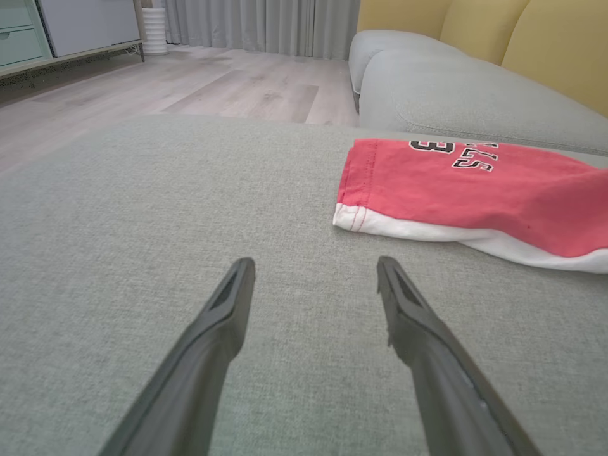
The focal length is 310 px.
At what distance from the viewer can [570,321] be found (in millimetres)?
159

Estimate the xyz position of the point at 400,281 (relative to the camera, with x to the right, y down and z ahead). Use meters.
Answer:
(0.029, 0.016, 0.092)

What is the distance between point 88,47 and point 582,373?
2646 millimetres

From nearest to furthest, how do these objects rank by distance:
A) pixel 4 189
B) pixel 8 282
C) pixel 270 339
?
1. pixel 270 339
2. pixel 8 282
3. pixel 4 189

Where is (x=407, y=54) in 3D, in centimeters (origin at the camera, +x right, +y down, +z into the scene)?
(39.3, -66.0, 117.7)

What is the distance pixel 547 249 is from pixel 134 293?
247mm

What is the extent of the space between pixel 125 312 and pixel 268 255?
0.082m

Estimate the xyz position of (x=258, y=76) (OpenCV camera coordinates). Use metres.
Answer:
(-0.343, -1.138, 2.373)

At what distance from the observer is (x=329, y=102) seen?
191.5cm

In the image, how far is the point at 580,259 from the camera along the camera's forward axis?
0.589ft

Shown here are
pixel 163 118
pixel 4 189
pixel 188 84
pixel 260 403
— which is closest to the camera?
pixel 260 403

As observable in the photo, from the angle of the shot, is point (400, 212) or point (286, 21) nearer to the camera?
point (400, 212)

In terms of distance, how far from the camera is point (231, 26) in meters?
3.307

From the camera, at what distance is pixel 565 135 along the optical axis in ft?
1.847

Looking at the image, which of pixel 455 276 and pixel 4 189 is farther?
pixel 4 189

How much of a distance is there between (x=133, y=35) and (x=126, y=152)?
2732 mm

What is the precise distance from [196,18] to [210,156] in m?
3.827

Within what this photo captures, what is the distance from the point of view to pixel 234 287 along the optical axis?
8.9cm

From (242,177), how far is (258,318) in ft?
0.475

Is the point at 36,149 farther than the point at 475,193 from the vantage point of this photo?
Yes

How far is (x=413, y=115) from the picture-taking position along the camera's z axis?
61.7cm

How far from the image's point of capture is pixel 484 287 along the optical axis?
0.577 ft

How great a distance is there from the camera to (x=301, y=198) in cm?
24.2
